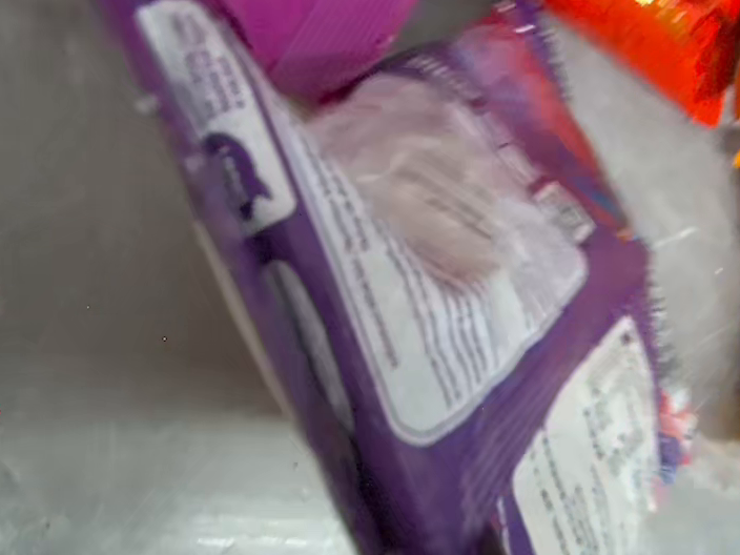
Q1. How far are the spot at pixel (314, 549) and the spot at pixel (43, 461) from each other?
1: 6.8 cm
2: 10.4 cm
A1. 1

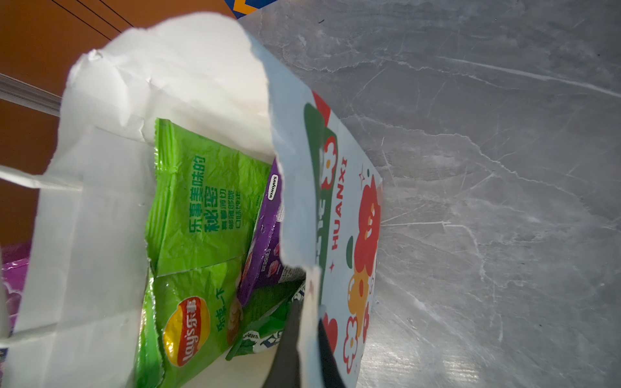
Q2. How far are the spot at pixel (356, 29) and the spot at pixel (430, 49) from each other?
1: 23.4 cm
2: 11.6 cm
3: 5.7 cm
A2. 2

